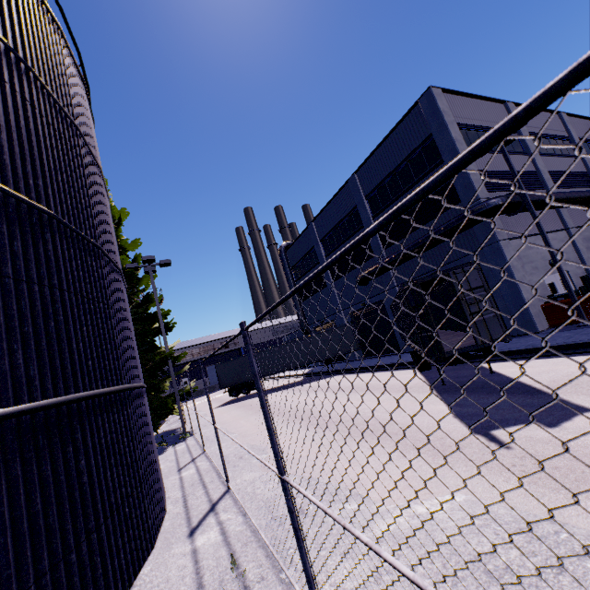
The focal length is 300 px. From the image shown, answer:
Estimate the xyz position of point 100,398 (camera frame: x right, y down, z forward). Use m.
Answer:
(-3.30, 1.76, 5.01)

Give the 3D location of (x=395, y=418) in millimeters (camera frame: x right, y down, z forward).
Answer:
(3029, 3720, 8852)

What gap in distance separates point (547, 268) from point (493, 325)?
43.2 ft

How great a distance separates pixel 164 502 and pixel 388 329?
21.3m

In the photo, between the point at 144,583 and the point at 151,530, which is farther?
the point at 151,530

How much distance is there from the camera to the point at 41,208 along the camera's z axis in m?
4.79

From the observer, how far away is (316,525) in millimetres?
4645

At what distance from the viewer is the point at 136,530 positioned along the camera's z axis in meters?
5.02

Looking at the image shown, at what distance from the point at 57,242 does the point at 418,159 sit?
2039 centimetres

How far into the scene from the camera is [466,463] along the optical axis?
5344 millimetres

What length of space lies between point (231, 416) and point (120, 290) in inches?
537

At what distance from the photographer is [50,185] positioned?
17.1ft

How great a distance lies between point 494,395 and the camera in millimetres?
8375

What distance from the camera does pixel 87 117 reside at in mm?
8336

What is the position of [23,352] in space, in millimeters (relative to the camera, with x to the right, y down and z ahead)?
(-3509, 745, 3812)

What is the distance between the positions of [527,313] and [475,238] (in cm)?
486

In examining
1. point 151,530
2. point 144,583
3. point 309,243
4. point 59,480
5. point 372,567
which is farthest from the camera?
point 309,243

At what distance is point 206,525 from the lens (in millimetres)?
5641

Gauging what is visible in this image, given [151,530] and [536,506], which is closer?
[536,506]

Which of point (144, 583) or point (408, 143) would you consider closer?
point (144, 583)

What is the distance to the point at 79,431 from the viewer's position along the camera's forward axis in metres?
4.30

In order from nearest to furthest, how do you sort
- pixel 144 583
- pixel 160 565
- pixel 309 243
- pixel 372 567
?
pixel 372 567 → pixel 144 583 → pixel 160 565 → pixel 309 243

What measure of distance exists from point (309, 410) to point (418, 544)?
10.2m
